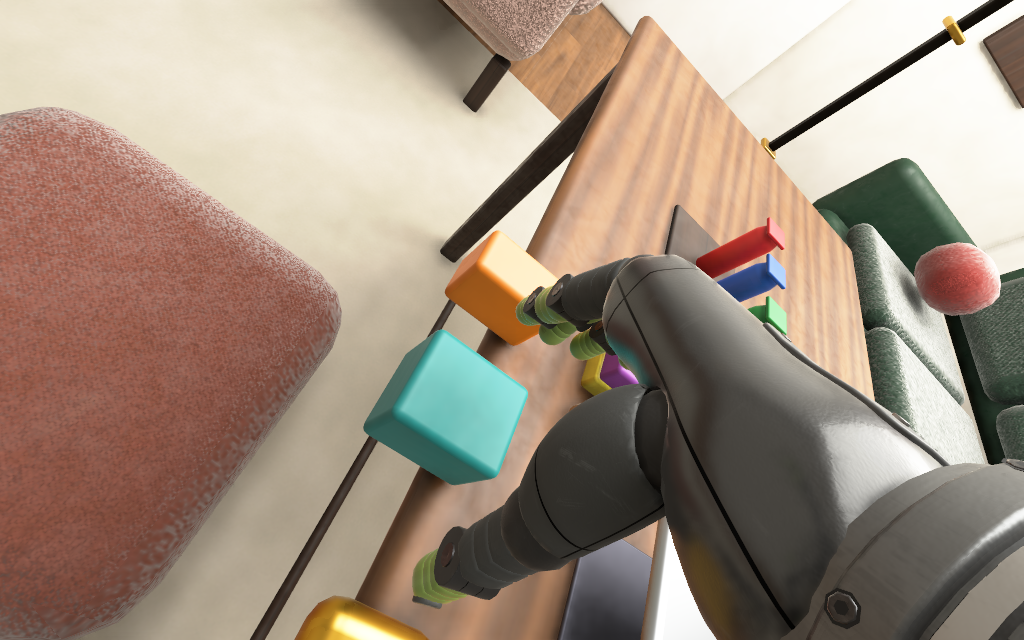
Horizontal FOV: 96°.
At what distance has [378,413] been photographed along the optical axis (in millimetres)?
251

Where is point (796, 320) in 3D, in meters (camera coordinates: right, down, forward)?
(0.417, 0.001, 0.682)

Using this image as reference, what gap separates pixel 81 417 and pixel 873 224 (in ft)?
9.007

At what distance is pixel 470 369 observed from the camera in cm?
26.4

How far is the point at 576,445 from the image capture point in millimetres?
101

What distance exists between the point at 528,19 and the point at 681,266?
4.533ft

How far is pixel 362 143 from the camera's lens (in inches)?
50.99

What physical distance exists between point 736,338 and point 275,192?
1.211m

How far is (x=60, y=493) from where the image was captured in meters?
0.515

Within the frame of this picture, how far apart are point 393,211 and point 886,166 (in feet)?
6.939

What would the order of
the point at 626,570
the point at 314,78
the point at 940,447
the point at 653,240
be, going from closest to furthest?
the point at 626,570 → the point at 653,240 → the point at 314,78 → the point at 940,447

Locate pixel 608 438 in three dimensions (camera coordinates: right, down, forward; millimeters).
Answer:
(20, 24, 96)

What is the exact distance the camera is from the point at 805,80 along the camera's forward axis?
102.12 inches

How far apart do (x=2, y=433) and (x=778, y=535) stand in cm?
74.4

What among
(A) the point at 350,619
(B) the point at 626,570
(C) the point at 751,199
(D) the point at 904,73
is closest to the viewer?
(A) the point at 350,619

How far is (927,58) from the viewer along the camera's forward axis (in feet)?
7.712

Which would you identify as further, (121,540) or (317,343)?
(317,343)

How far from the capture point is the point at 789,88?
8.687 ft

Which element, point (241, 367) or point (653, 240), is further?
point (241, 367)

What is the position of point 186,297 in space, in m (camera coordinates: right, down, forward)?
(-0.457, -0.032, 0.652)

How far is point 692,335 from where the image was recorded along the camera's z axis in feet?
0.323

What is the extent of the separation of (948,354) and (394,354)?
7.588 ft

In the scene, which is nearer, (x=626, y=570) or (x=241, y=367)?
(x=626, y=570)
